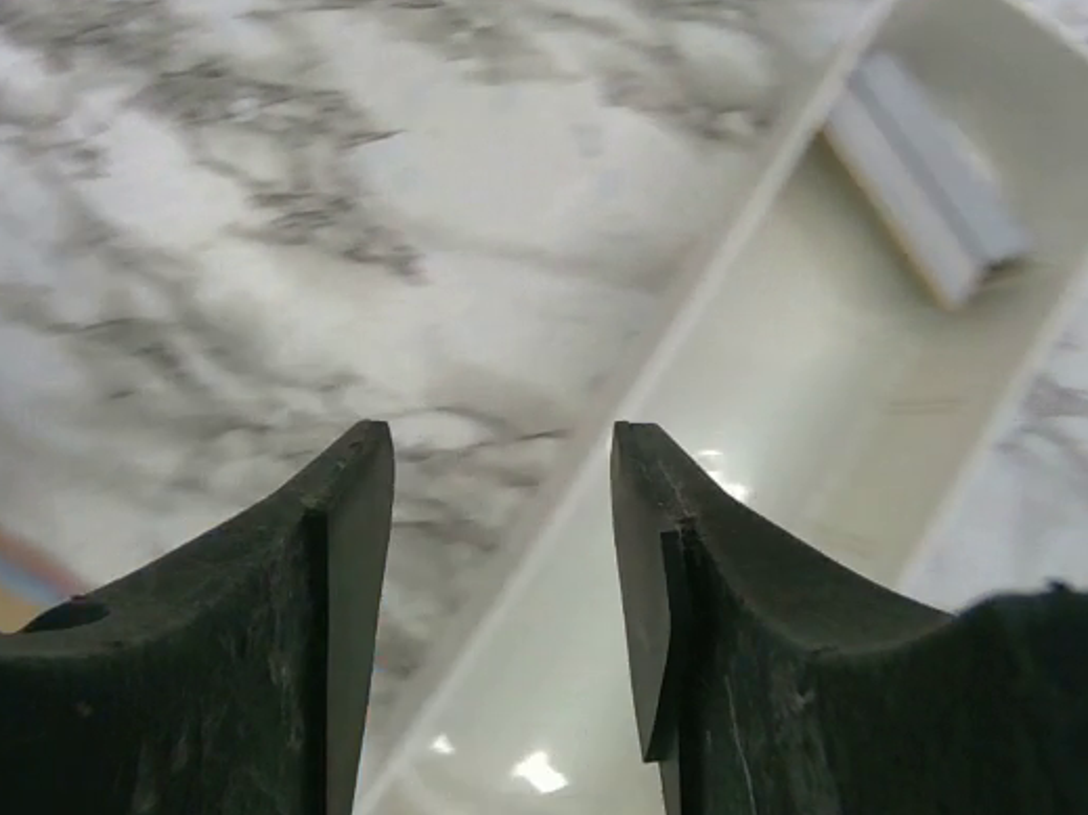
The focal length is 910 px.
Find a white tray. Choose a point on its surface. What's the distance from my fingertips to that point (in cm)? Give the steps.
Where the fingertips would meet: pixel (503, 439), depth ≈ 14.9 cm
White tray: pixel (831, 392), depth ≈ 34.8 cm
Ahead = object depth − fingertip depth = 34.8 − 14.9 = 19.9 cm
Right of the fingertips ≈ 11.6 cm
Down from the fingertips ≈ 0.7 cm
Straight-line distance = √(ahead² + right² + down²) = √(19.9² + 11.6² + 0.7²) = 23.0 cm
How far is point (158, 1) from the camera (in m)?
0.335
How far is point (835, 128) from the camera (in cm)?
30.4
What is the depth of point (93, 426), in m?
0.320
